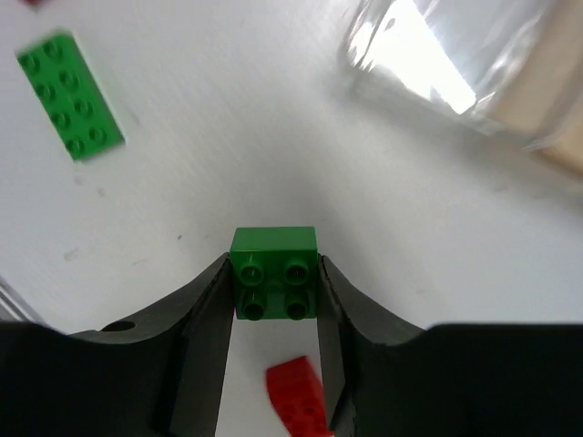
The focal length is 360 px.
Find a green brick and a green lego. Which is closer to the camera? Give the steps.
Green brick: pixel (56, 68), depth: about 19.8 cm
Green lego: pixel (274, 259), depth: about 12.8 cm
Compare the depths: 12.8 < 19.8
Closer: green lego
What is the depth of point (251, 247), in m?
0.13
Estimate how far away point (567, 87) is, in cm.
18.2
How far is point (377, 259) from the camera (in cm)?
21.9
